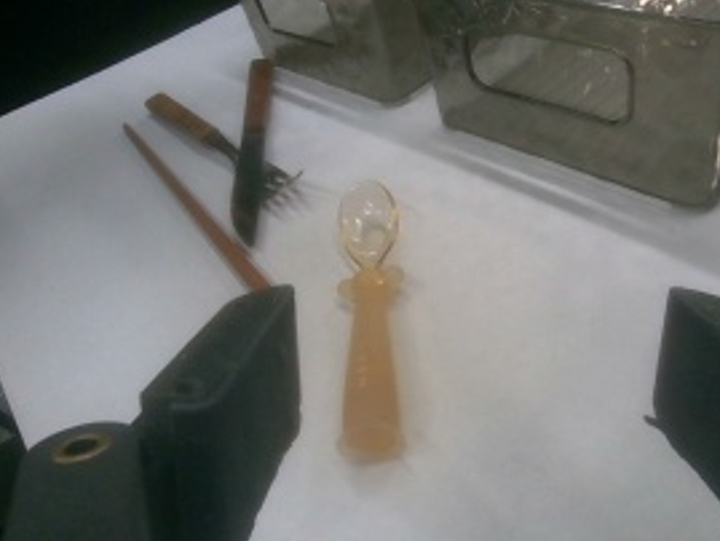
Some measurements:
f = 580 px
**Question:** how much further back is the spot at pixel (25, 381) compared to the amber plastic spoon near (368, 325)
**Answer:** 45 mm

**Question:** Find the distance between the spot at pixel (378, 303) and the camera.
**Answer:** 226 mm

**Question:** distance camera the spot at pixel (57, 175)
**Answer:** 394 mm

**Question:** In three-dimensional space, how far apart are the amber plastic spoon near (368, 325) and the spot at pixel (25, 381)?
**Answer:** 153 mm

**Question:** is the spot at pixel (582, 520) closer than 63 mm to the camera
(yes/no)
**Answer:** no

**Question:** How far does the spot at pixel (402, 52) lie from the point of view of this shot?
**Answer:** 328 mm

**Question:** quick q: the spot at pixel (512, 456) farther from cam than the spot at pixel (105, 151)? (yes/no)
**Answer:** no

